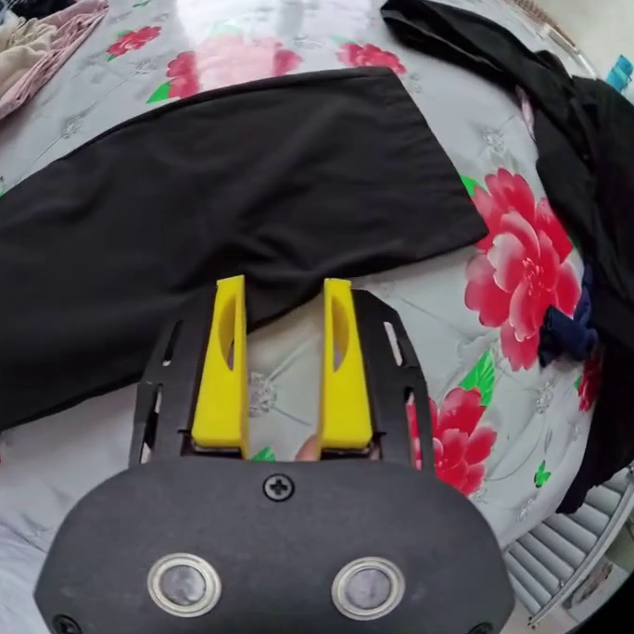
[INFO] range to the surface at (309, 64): 8.6 in
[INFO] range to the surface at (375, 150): 8.5 in
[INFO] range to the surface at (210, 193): 7.3 in
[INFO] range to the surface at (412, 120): 9.0 in
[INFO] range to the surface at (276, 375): 8.0 in
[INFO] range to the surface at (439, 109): 9.5 in
